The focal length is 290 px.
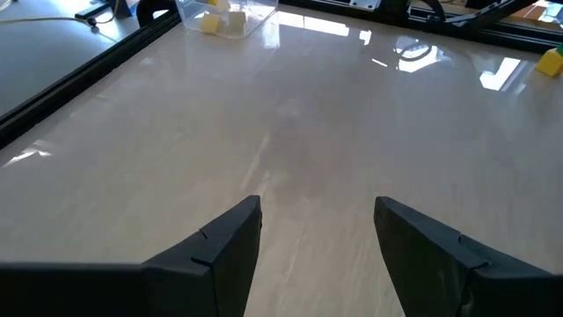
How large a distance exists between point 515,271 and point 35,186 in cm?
35.5

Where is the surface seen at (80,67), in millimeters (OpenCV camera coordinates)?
(-268, -124, 372)

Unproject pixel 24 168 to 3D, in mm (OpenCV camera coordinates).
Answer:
(-261, 7, 282)

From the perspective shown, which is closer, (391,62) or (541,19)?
(391,62)

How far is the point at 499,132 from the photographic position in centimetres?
35.8

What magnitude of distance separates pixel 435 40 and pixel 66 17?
0.657 m

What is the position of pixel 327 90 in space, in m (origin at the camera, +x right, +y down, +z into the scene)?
(0.061, -0.099, 0.395)

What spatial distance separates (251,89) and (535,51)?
1.675ft

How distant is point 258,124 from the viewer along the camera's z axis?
34.3cm

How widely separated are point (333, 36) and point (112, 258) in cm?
46.2

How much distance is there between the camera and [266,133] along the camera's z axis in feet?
1.095

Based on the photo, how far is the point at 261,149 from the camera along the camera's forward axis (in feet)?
1.042

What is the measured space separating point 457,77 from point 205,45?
0.400m

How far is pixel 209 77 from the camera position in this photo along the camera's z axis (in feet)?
1.314

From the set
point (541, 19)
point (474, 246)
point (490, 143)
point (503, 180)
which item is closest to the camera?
point (474, 246)

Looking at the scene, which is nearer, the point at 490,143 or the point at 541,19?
the point at 490,143

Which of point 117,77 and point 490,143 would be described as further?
point 117,77

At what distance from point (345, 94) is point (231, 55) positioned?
18.6 centimetres

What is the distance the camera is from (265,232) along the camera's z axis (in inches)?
9.94

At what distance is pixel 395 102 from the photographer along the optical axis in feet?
1.266

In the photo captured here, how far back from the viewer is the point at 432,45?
1.636ft

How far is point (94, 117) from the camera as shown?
0.335m

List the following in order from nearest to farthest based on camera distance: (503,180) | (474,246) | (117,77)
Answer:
(474,246)
(503,180)
(117,77)
